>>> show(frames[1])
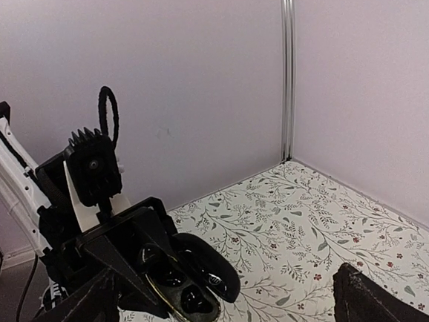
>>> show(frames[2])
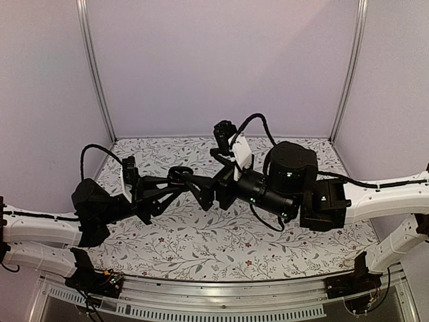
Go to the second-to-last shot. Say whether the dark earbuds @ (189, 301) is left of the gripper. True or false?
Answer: true
